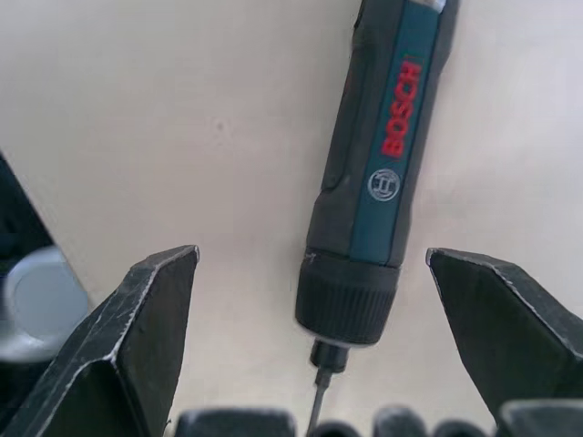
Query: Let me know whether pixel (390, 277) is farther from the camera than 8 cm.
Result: Yep
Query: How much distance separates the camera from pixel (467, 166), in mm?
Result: 155 mm
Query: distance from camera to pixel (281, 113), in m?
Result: 0.158 m
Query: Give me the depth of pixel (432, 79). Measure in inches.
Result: 5.1 in
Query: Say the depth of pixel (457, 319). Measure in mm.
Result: 92 mm
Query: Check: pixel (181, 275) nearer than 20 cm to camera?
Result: Yep
